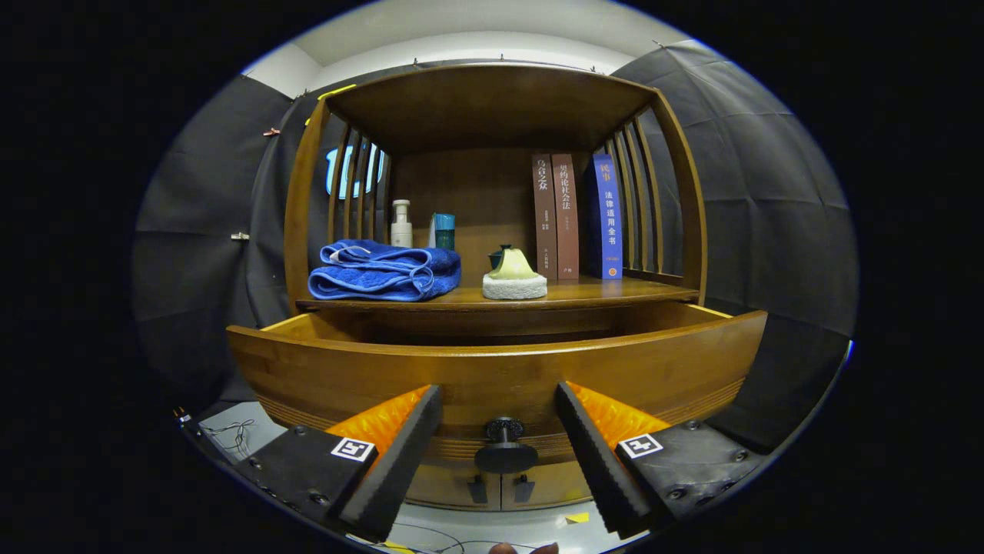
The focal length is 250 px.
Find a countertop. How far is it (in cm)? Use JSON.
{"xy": [600, 294], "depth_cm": 27.4}
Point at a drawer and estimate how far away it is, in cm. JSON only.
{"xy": [500, 370], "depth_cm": 13.6}
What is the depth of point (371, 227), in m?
0.472
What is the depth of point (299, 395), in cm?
13.5
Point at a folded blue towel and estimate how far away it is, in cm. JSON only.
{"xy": [384, 271], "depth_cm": 26.7}
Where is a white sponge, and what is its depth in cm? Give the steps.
Location: (514, 286)
Edge pixels: (486, 273), (539, 273)
Size in pixels = 539 - 486 = 53 px
Actual size ≈ 6.1 cm
Distance from the camera = focal length · actual size / size in pixels = 250 · 6.1 / 53 = 28.8 cm
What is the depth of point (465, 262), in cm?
58.3
